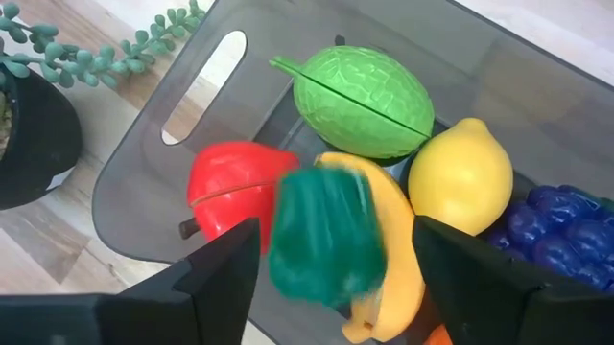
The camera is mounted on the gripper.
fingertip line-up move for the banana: 24 millimeters to the right and 51 millimeters down
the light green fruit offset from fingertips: 12 millimeters to the right, 40 millimeters up and 41 millimeters forward
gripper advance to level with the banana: 13 millimeters
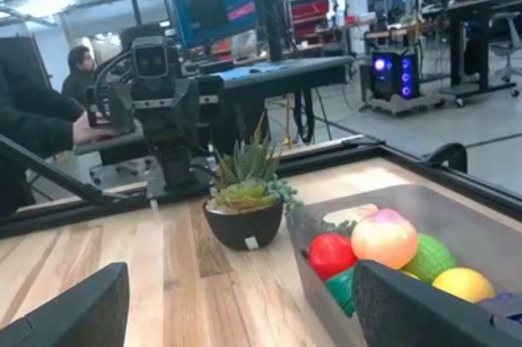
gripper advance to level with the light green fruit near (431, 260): 228 millimeters
